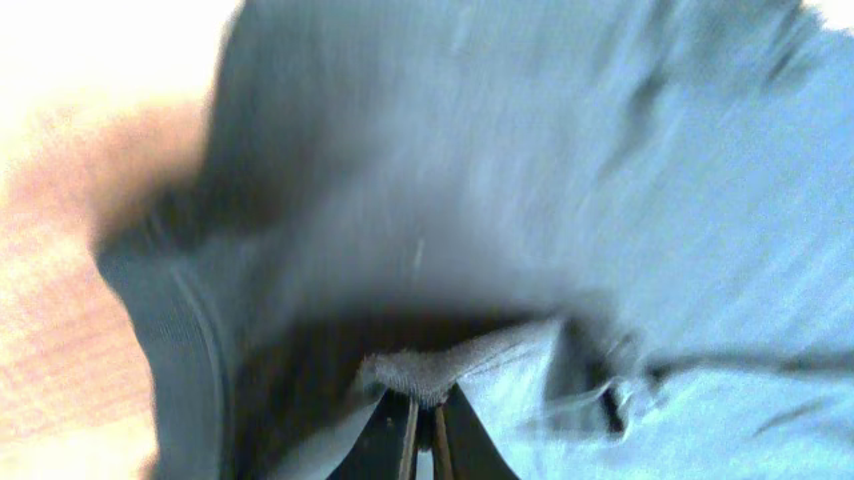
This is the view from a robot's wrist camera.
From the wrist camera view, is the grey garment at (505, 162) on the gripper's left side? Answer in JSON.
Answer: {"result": false}
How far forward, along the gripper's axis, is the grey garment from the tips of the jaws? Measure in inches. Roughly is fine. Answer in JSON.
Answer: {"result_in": 3}
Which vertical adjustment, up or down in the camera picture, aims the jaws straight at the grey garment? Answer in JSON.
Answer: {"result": "up"}
